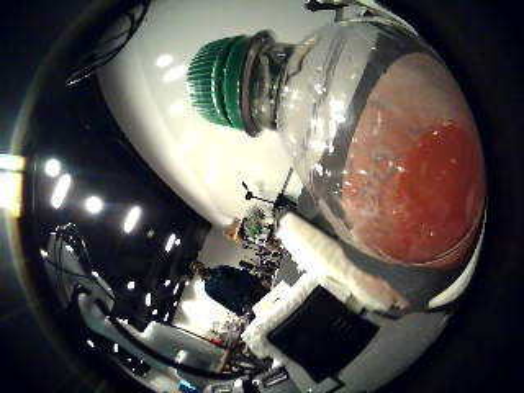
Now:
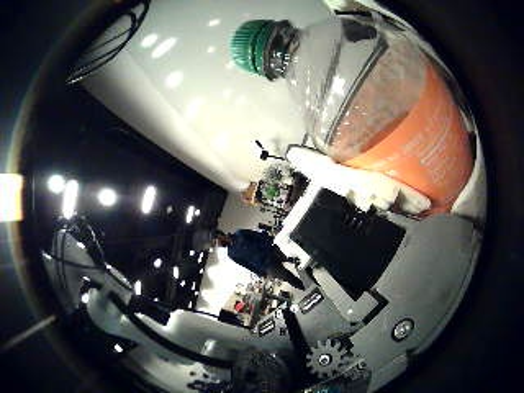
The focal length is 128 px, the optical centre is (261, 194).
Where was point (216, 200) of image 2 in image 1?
[199, 232]
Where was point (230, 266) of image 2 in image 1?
[206, 303]
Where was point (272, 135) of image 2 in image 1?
[258, 178]
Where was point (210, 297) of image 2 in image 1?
[184, 327]
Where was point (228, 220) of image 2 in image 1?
[208, 253]
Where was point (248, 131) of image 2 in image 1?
[236, 170]
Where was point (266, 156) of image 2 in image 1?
[250, 196]
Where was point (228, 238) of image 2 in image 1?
[207, 272]
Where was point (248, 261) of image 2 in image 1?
[226, 299]
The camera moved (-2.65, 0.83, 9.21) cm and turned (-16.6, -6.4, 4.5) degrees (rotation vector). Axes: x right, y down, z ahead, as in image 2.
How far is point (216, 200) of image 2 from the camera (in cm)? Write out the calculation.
In image 1: (199, 232)
Lens distortion: too large to triangulate
Estimated depth ≈ 514.0 cm
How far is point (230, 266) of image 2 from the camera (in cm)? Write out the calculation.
In image 1: (206, 303)
Lens distortion: too large to triangulate
Estimated depth ≈ 472.3 cm
